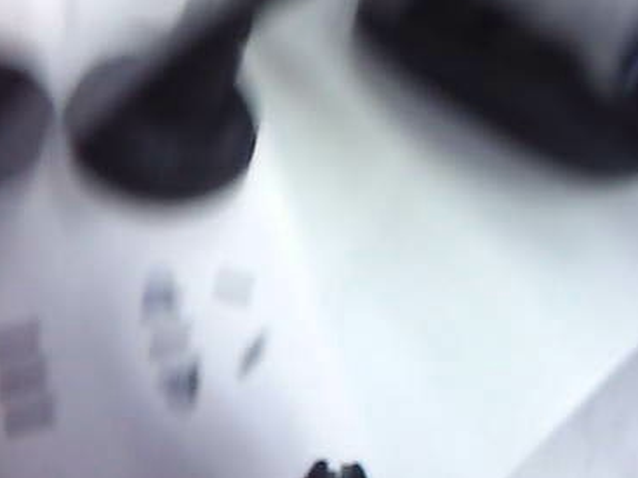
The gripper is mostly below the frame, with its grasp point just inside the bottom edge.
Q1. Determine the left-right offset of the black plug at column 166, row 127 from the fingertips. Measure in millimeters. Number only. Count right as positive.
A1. -40

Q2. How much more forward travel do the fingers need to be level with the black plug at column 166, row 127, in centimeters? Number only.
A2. 7.3

